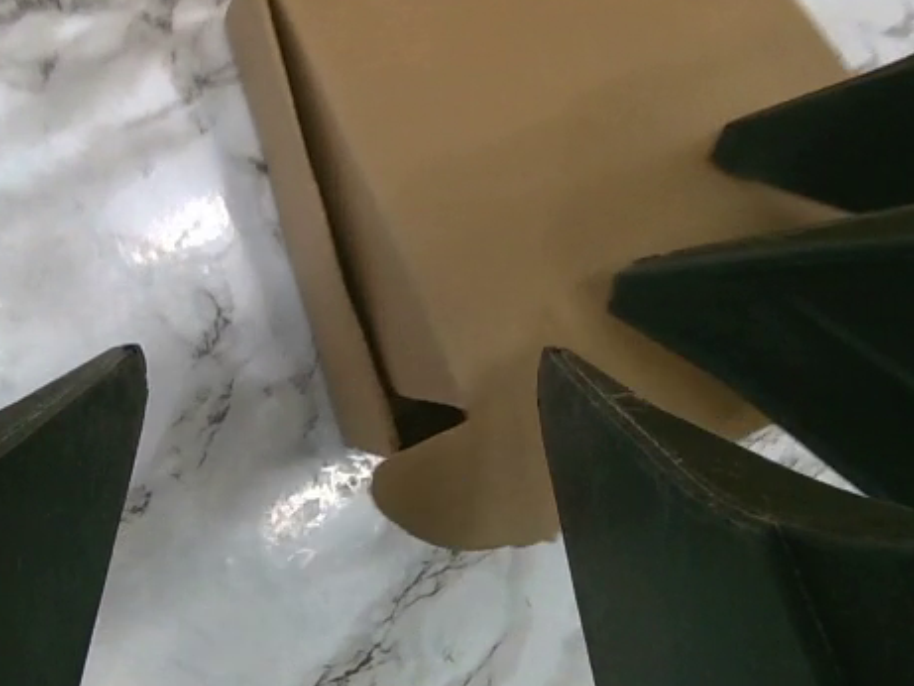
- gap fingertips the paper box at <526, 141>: 87 mm
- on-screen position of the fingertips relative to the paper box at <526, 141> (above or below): below
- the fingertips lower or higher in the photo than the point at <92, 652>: higher
